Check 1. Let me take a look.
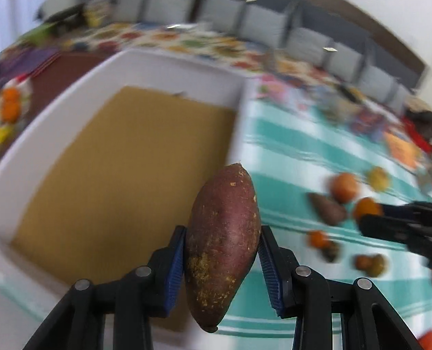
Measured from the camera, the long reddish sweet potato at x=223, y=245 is 3.9 inches away.
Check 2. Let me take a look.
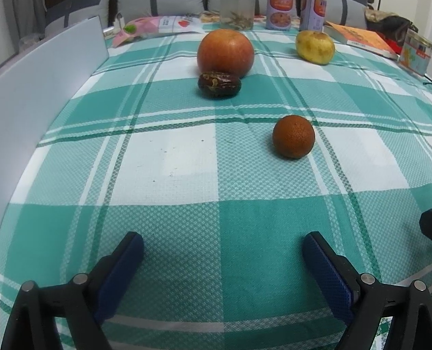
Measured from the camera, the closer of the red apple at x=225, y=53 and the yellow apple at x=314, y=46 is the red apple.
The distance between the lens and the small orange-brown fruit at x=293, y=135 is 5.3 inches.
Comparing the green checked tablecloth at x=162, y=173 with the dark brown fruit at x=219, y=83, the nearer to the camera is the green checked tablecloth.
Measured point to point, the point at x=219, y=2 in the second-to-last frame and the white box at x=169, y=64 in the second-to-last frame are 39.0 inches apart.
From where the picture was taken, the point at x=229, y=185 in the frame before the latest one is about 4.5 inches away.
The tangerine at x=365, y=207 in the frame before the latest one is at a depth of 5.5 inches.
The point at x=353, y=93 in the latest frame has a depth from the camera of 8.6 inches.
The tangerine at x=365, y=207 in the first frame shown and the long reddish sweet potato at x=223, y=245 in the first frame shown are 5.0 inches apart.
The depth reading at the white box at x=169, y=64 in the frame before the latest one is 15.8 inches.
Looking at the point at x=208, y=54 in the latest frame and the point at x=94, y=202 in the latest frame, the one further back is the point at x=208, y=54 in the latest frame.
